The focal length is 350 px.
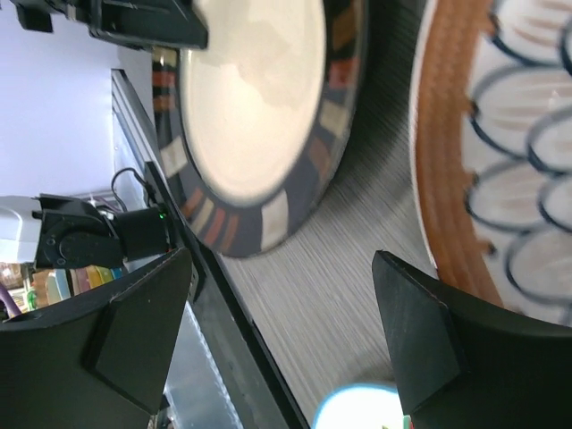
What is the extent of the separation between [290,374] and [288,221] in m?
0.16

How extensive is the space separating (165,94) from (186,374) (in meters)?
0.46

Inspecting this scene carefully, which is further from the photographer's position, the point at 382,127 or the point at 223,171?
the point at 223,171

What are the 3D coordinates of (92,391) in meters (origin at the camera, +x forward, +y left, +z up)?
(0.076, 0.043, -0.039)

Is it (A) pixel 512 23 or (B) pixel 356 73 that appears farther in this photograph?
(B) pixel 356 73

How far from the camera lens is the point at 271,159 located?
206 mm

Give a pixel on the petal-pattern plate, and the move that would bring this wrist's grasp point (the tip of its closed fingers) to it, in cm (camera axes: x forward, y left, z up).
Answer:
(509, 161), offset (-4.6, -6.9, 3.4)

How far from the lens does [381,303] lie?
0.14 metres

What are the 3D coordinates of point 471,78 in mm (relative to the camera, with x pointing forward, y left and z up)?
(98, -52, 39)

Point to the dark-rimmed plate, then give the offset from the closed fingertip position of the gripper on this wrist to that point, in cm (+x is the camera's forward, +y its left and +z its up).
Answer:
(259,107), offset (6.5, 1.4, 8.3)

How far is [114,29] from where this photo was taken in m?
0.26

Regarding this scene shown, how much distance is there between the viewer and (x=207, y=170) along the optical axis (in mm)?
256

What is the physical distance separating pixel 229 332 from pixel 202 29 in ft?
0.92

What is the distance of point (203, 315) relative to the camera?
0.42m

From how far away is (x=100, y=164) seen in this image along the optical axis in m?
0.70

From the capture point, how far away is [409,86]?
5.71 inches

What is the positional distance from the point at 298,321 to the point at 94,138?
0.59 metres

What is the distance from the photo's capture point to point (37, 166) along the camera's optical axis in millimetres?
637
